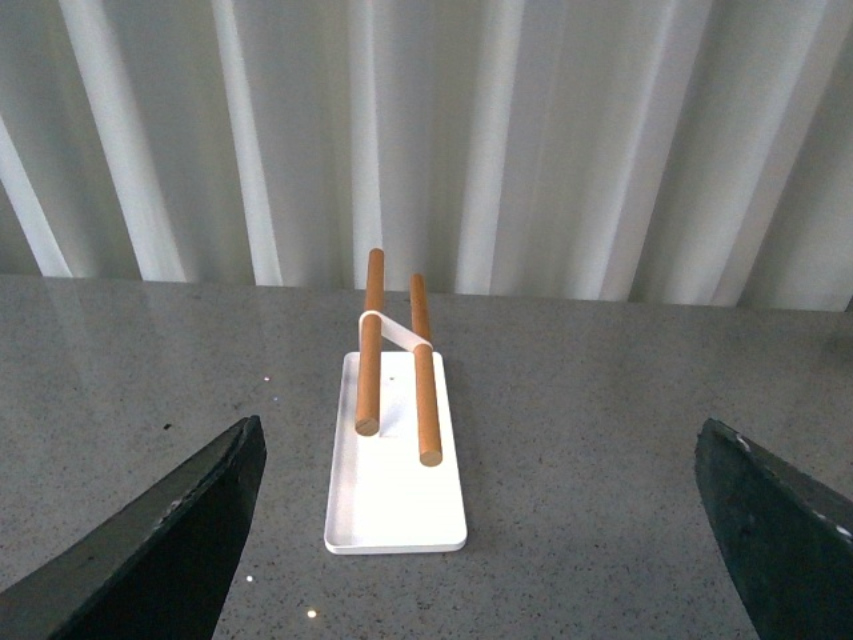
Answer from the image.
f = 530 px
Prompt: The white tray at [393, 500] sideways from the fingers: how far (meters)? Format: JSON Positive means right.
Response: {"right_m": -0.035}

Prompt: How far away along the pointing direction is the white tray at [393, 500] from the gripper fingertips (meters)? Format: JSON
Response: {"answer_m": 0.221}

